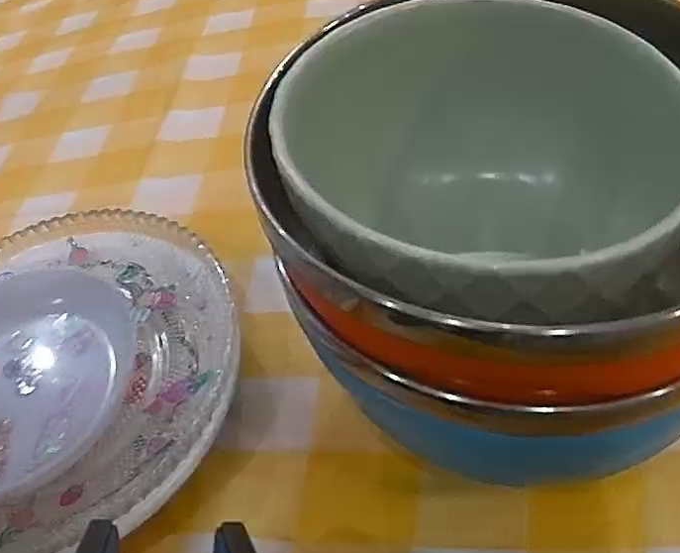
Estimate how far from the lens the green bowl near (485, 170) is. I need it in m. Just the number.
0.200

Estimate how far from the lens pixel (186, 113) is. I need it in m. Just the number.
0.357

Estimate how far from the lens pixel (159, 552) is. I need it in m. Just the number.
0.193

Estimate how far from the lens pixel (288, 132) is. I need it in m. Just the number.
0.158

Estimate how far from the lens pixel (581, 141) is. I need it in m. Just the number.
0.186

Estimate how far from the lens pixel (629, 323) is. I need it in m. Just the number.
0.112

